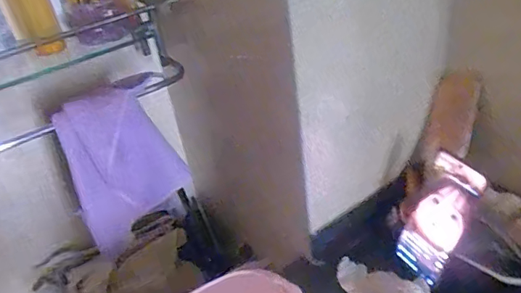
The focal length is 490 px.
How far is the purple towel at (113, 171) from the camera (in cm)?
72.3
